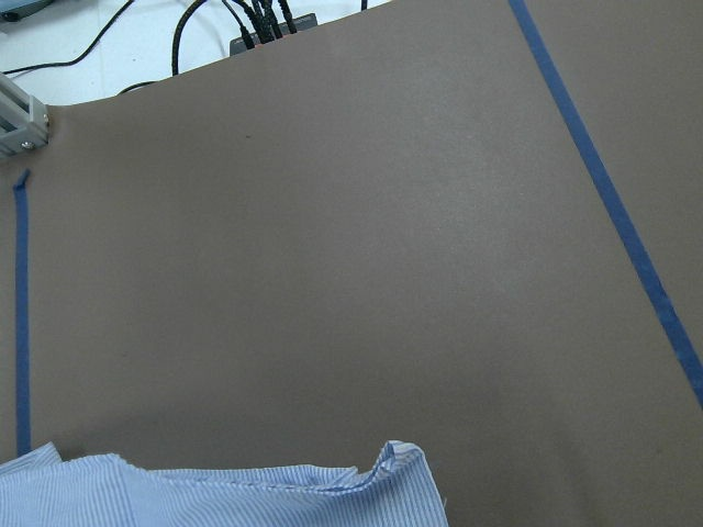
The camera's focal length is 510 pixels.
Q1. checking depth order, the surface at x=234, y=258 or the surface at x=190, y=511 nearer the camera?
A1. the surface at x=190, y=511

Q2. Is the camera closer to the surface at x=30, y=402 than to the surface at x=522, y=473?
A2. no

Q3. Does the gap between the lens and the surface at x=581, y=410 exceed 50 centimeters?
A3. no

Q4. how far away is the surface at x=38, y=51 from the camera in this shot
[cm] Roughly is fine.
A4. about 60 centimeters

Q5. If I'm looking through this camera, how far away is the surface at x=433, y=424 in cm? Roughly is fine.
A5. about 29 centimeters

